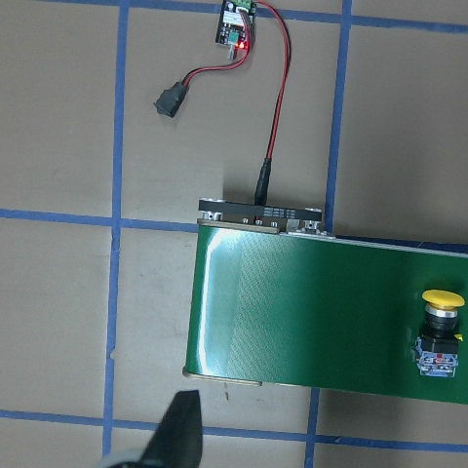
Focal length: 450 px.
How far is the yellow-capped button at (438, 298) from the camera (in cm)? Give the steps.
True size ≈ 3.8 cm
Edge pixels: (423, 298), (463, 298)
Apparent size = 463 - 423 = 40 px
Distance from the camera = focal length × true size / apparent size = 450 × 3.8 / 40 = 42.8 cm
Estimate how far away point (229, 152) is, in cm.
50.3
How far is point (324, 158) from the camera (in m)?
0.50
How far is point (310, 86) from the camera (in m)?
0.50
